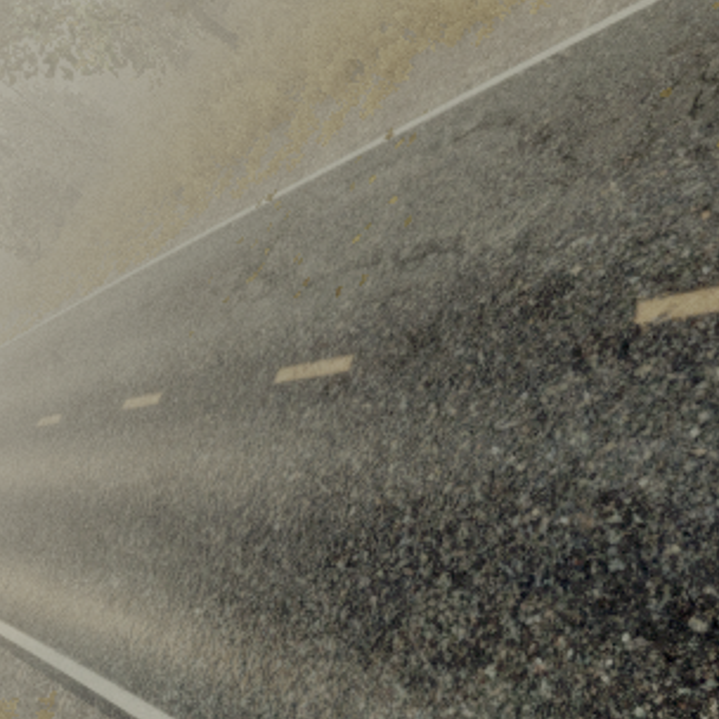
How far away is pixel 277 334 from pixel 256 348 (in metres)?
0.46

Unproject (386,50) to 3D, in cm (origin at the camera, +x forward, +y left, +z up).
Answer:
(1120, -47, 459)

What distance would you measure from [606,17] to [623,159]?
2.36 m

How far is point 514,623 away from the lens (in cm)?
468

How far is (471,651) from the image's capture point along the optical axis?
488 cm

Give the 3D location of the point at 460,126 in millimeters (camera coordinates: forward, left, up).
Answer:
(8551, -1194, 2682)

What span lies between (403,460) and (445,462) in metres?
0.55

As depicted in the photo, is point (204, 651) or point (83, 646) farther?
point (83, 646)

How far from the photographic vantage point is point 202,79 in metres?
22.8

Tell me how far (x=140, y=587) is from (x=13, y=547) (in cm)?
603

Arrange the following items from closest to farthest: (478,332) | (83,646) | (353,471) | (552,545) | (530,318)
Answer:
(552,545)
(530,318)
(478,332)
(353,471)
(83,646)

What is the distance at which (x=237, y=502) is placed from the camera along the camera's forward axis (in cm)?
838

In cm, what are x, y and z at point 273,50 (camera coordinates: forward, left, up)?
(1705, 177, 682)

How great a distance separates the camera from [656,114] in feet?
19.0

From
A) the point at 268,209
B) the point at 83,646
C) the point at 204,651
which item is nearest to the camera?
the point at 204,651

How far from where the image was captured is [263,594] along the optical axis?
719cm

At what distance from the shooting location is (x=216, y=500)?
347 inches

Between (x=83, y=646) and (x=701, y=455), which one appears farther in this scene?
(x=83, y=646)

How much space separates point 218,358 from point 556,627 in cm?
724

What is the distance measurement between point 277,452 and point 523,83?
4.70 m

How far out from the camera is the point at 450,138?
8581 mm

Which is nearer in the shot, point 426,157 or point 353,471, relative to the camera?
point 353,471

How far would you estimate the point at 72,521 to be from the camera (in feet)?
40.9
